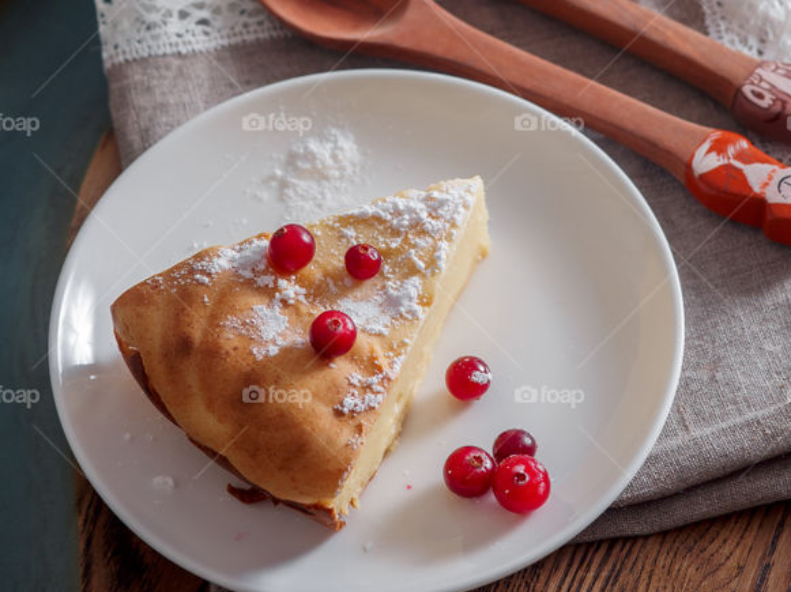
(1) What's the straight distance from the linen napkin seen at 745,297 over to the white round plate seen at 511,315, in cm? Reply in plain English.
Solution: Straight-line distance, the linen napkin seen at 745,297 to the white round plate seen at 511,315: 6.0 cm.
(2) What is the distance between the camera and the wooden spoon seen at 452,45, in cm? Reply in plain English.
Solution: Measured from the camera, the wooden spoon seen at 452,45 is 58.3 cm away.
